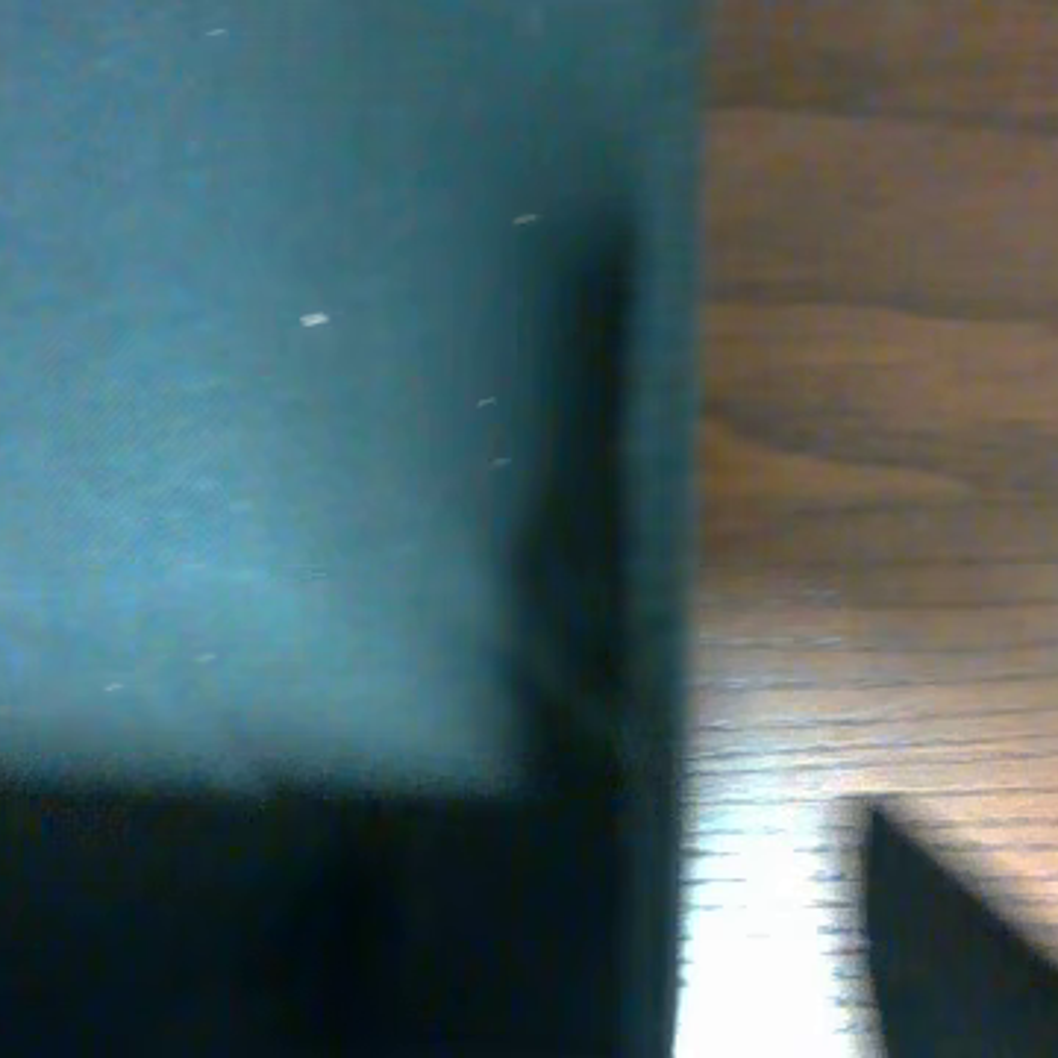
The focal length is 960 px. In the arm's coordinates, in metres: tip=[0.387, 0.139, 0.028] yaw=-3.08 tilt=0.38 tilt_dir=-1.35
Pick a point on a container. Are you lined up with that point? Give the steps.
Container: at (107, 383)
Going straight down, the gripper lands at: (613, 767)
Gap right in the image ~ -0.070 m
Gap up in the image ~ 0.051 m
Image right, in the arm's axes = (cos(yaw), sin(yaw)) = (cos(-3.08), sin(-3.08)) = (-0.998, -0.062)
Image up, in the arm's axes = (-sin(yaw), cos(yaw)) = (0.062, -0.998)
Move = gap right * image right + gap up * image up = -0.070 * (-0.998, -0.062) + 0.051 * (0.062, -0.998) = (0.073, -0.047) m
Goal = tip + move = (0.387, 0.139) + (0.073, -0.047) = (0.460, 0.092) m
Distance to move = sqrt(0.073**2 + (-0.047)**2) = 0.087 m
Lined up (within 0.02 m)? 0.087 >= 0.02, so no
